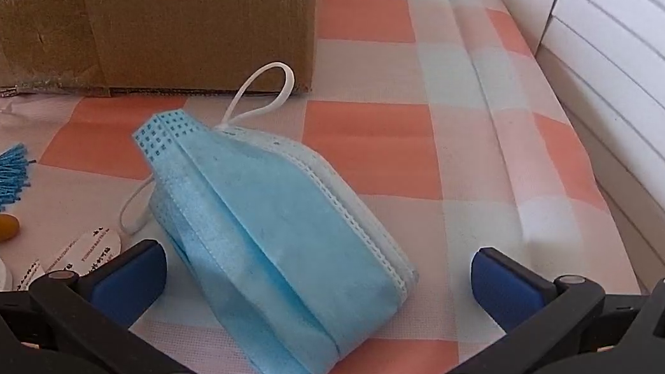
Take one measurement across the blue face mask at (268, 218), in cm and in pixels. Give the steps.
Real size ~ 7.1 cm
Edges: (213, 129), (350, 350)
Apparent size = sqrt((350 - 213)**2 + (350 - 129)**2) = 260 px
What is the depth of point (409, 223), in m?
0.166
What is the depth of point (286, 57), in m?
0.199
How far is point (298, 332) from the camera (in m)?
0.111
